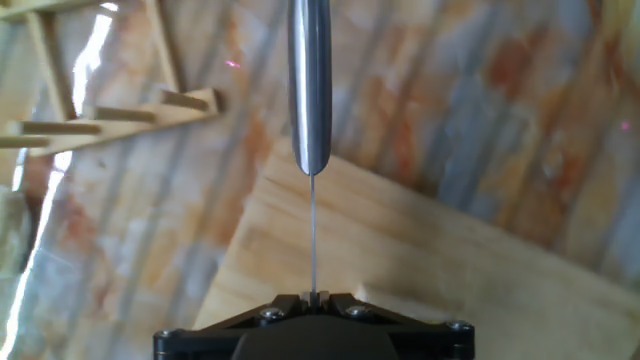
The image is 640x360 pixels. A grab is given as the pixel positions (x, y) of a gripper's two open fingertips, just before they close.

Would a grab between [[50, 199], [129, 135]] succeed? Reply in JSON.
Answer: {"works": false, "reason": "slips"}

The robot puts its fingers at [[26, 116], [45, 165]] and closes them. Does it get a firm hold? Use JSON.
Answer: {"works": false, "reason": "off_balance"}

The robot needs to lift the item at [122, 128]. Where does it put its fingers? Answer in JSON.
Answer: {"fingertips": [[105, 89], [123, 140]]}

